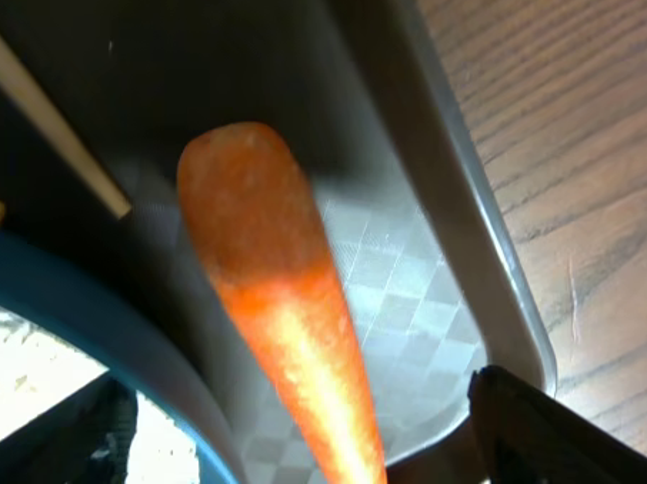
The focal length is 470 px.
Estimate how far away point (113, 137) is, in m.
0.114
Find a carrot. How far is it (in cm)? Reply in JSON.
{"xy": [249, 210], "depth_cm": 9.8}
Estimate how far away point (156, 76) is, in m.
0.110
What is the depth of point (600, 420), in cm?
17.6
